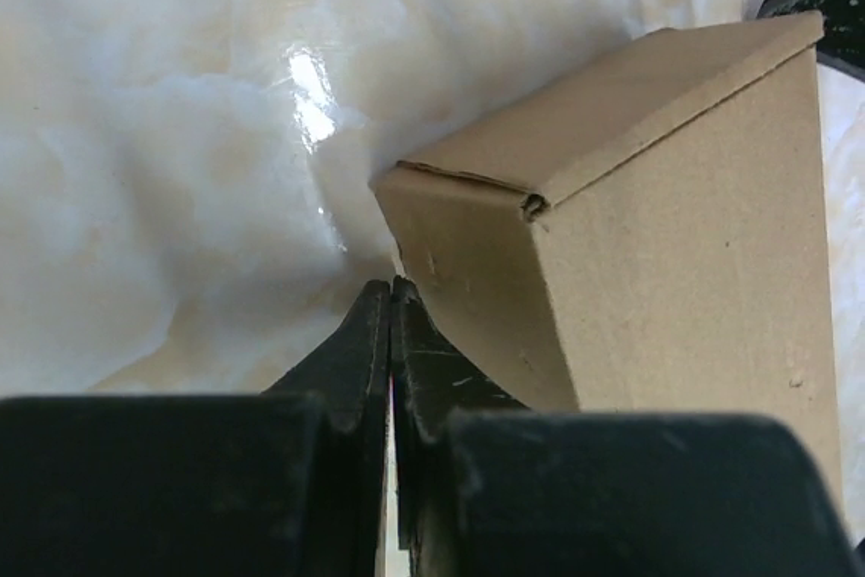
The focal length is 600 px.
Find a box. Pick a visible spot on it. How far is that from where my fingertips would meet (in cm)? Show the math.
Where the fingertips would meet: pixel (390, 296), depth ≈ 14.9 cm
Box: pixel (613, 242), depth ≈ 11.3 cm
Ahead = object depth - fingertip depth = 11.3 - 14.9 = -3.6 cm
Right of the fingertips ≈ 4.2 cm
Down from the fingertips ≈ -1.5 cm
Straight-line distance = √(ahead² + right² + down²) = √((-3.6)² + 4.2² + (-1.5)²) = 5.7 cm
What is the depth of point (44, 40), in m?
0.108
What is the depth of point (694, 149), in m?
0.121
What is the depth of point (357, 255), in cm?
14.8
